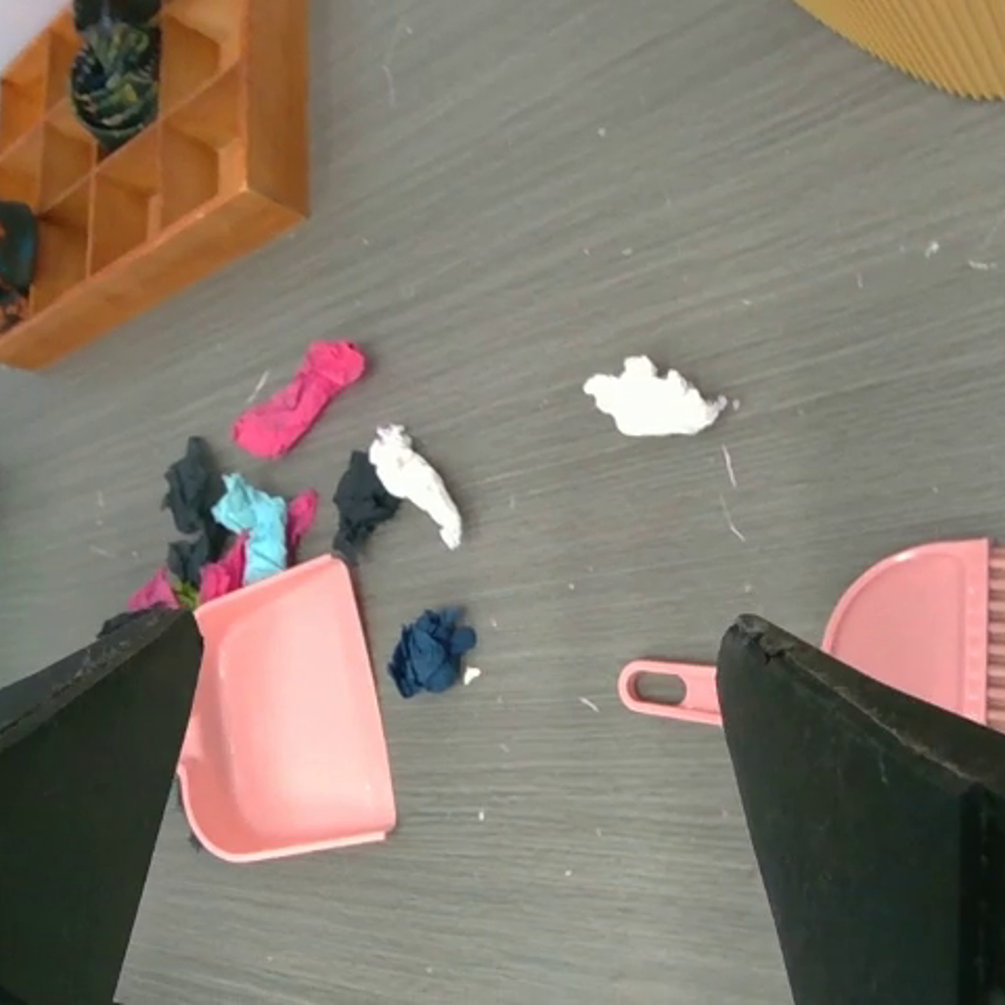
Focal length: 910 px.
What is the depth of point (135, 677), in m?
0.120
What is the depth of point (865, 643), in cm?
30.8
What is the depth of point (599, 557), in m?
0.385
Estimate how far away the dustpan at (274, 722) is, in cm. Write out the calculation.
Real span ≈ 14.3 cm
Edge pixels: (251, 584), (297, 853)
Apparent span = √((297 − 251)² + (853 − 584)²) = 273 px
Distance from the camera = focal length × real span ÷ apparent span = 910 × 14.3 ÷ 273 = 47.7 cm
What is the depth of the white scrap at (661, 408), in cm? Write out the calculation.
Real span ≈ 4.9 cm
Edge pixels: (595, 375), (702, 429)
Apparent span = √((702 − 595)² + (429 − 375)²) = 120 px
Distance from the camera = focal length × real span ÷ apparent span = 910 × 4.9 ÷ 120 = 37.2 cm
